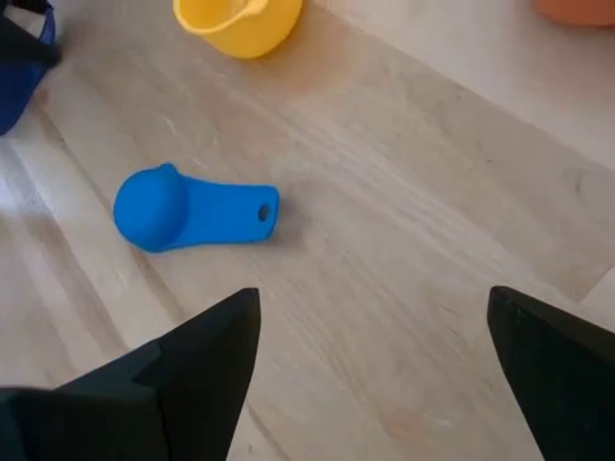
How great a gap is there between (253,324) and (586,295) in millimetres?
126

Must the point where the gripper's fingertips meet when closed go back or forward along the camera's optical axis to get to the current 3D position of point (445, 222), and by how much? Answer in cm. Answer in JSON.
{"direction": "forward", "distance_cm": 7.1}

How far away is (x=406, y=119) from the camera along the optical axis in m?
0.197

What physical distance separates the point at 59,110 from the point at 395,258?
0.318m

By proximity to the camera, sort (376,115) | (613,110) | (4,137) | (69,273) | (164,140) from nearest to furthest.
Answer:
(613,110)
(376,115)
(164,140)
(69,273)
(4,137)

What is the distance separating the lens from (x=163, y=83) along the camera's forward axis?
29.4 centimetres

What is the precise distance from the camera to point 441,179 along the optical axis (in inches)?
7.22

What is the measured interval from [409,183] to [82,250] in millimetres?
241

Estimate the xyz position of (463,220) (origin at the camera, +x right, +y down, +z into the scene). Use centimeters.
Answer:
(6.7, -0.4, 17.5)

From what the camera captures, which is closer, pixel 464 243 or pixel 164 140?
pixel 464 243

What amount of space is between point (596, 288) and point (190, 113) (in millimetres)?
244

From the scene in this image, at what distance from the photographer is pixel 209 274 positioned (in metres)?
0.242

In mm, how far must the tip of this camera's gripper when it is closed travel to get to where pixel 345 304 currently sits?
90

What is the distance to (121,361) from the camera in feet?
0.224

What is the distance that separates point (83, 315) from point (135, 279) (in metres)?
0.054

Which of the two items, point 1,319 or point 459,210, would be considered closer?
point 459,210

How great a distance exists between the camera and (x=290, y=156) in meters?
0.228

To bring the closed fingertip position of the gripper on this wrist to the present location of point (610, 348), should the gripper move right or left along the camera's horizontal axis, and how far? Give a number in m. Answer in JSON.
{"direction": "right", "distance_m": 0.034}

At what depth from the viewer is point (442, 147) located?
7.31 inches

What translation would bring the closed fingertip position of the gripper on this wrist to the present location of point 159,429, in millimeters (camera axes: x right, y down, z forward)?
(-38, 9, -49)

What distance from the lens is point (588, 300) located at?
0.482 feet

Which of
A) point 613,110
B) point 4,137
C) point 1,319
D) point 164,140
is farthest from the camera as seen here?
point 4,137

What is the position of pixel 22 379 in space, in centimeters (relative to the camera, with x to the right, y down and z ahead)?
(-20.9, 11.0, 31.6)

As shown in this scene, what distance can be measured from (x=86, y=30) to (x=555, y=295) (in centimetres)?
39.7

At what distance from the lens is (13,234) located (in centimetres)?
35.8

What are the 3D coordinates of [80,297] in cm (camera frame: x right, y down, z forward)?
(-15.8, 4.7, 29.9)

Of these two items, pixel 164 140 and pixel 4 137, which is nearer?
pixel 164 140
